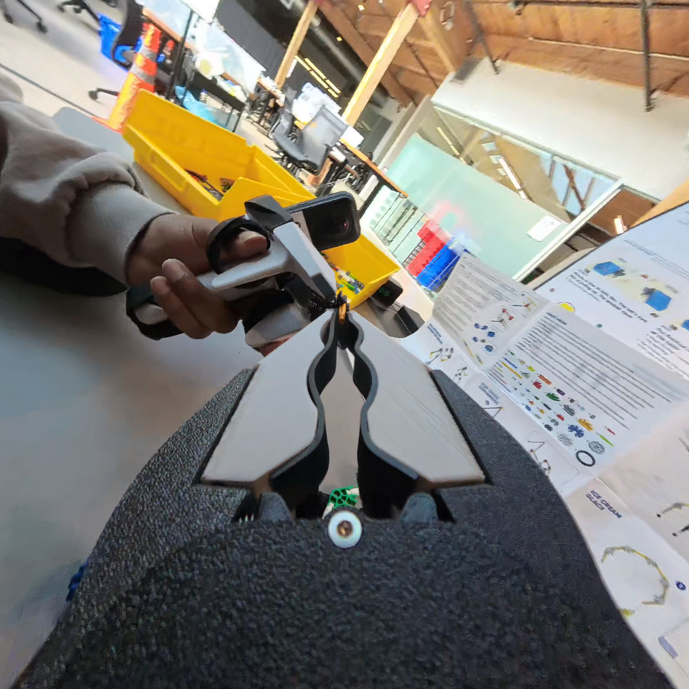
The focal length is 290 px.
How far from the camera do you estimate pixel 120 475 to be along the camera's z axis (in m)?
0.18

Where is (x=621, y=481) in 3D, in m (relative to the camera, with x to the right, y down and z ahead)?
(0.321, 0.158, 0.335)

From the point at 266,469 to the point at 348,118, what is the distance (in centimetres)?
626.9

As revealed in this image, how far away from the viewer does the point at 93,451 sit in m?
0.18

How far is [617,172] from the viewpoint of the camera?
3245 mm

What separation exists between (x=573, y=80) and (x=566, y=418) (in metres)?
5.54

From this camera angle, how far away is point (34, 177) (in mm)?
208

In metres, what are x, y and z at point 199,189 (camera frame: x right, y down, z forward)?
(-0.221, -0.236, 0.440)

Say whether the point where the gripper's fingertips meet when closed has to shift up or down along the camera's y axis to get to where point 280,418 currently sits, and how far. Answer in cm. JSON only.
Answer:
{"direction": "down", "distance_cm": 3.5}

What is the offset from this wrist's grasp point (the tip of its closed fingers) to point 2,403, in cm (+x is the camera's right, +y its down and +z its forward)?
(-20.4, 4.9, 2.0)

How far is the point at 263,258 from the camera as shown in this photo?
0.17 m

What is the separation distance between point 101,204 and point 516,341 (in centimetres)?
51.0

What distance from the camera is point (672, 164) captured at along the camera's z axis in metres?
2.92

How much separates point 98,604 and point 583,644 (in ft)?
0.24

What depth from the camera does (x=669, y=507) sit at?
308 mm

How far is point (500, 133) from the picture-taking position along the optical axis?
441.9 centimetres

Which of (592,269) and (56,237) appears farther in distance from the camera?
(592,269)

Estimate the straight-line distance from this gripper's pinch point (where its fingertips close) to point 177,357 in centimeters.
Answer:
19.6

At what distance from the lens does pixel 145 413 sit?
0.713 feet

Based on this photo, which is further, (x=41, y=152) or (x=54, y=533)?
(x=41, y=152)

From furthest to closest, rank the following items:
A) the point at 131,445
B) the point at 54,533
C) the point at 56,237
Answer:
the point at 56,237, the point at 131,445, the point at 54,533

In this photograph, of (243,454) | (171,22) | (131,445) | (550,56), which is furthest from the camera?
(550,56)

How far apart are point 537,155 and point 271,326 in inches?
209.55

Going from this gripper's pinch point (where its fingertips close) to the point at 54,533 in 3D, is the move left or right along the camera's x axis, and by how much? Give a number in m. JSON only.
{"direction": "left", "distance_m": 0.150}

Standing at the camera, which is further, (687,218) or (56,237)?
(687,218)

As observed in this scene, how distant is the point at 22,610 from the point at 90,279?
0.785 ft

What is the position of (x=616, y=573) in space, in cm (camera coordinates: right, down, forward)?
(29.4, 24.8, 31.2)
